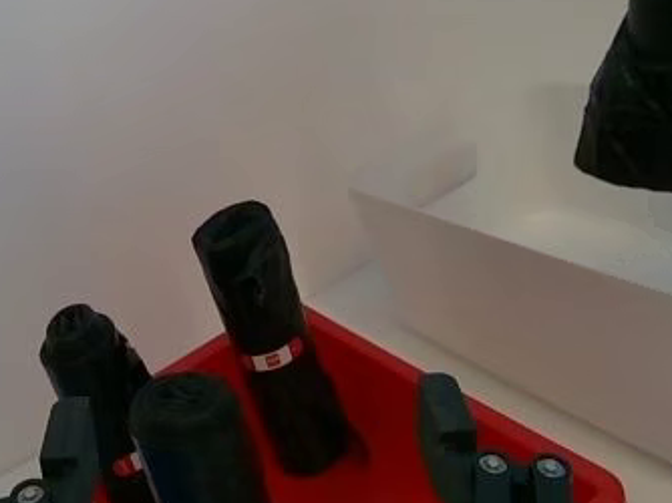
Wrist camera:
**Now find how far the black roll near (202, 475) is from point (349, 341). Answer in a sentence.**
Taking depth into account, point (349, 341) and the black roll near (202, 475) are 19.1 centimetres apart.

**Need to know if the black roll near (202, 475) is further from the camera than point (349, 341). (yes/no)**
no

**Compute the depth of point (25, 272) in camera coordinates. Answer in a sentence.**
The depth of point (25, 272) is 49.8 centimetres.

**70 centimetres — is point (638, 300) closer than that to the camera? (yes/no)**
yes

